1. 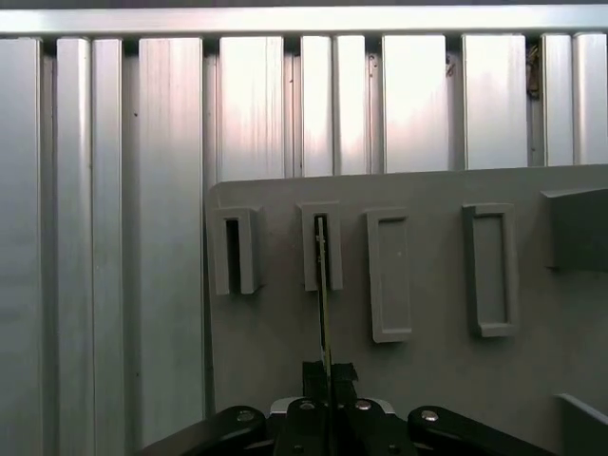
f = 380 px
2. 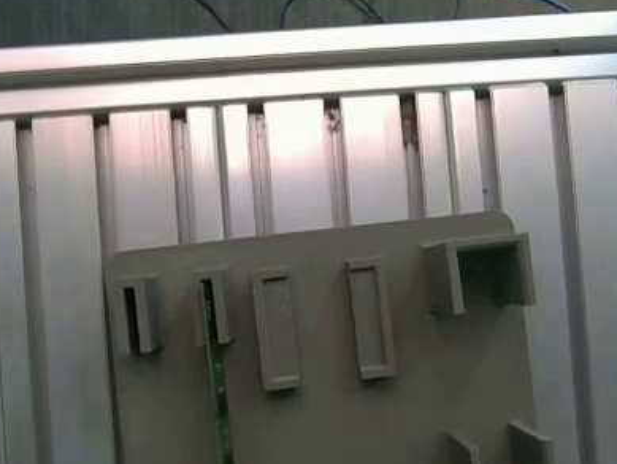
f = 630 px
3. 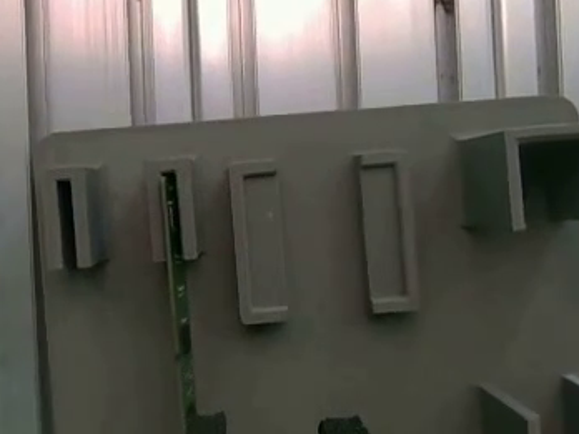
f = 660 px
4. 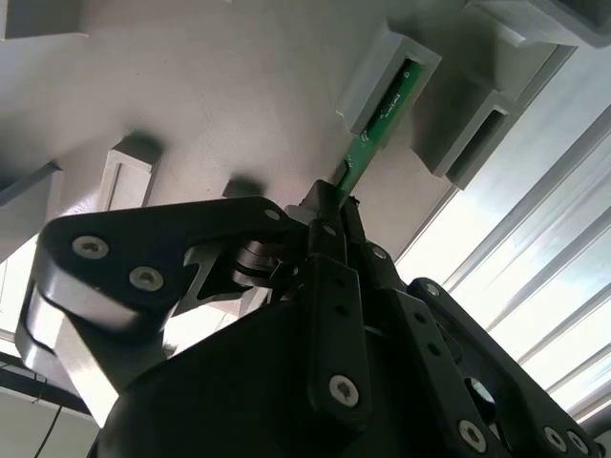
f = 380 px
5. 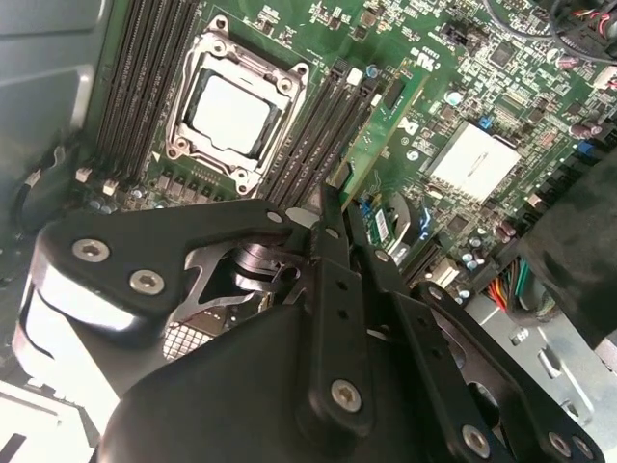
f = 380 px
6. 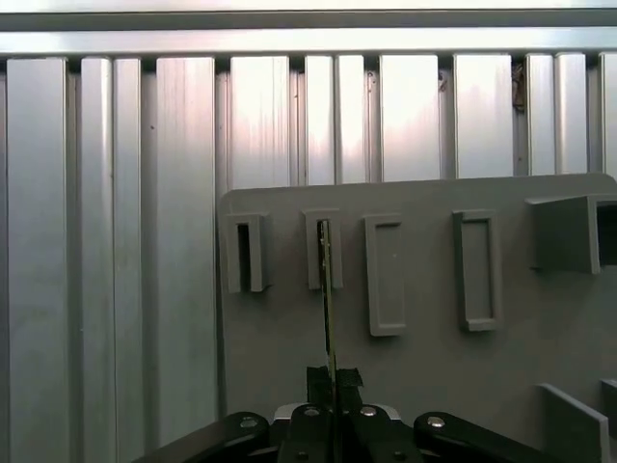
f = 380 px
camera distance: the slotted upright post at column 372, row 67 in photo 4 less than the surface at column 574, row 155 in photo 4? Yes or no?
yes
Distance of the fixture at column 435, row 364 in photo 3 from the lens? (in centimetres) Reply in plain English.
25.5 cm.
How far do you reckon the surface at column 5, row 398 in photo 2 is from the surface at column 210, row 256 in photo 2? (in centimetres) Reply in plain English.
Close to 12.6 cm.
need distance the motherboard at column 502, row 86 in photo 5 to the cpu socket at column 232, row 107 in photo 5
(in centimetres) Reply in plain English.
Looks like 17.1 cm.
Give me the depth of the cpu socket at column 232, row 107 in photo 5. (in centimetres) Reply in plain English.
It's roughly 24.8 cm from the lens.
